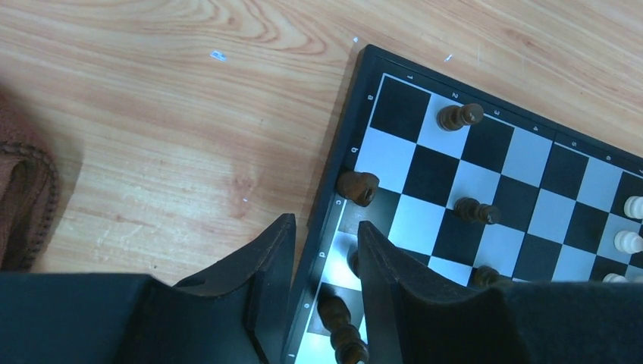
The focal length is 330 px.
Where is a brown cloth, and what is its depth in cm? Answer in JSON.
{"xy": [29, 192], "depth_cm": 15.8}
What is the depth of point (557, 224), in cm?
22.3
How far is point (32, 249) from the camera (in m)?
0.170
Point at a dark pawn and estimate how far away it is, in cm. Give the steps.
Position in the image: (456, 117)
Endpoints: (437, 119), (483, 115)
Span in the image = √((483 - 437)² + (119 - 115)²) = 46 px
Real span ≈ 2.6 cm
Distance from the camera = focal length × real span / span in the image = 330 × 2.6 / 46 = 18.7 cm
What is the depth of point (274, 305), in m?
0.098
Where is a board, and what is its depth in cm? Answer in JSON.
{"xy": [559, 180], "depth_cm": 22.1}
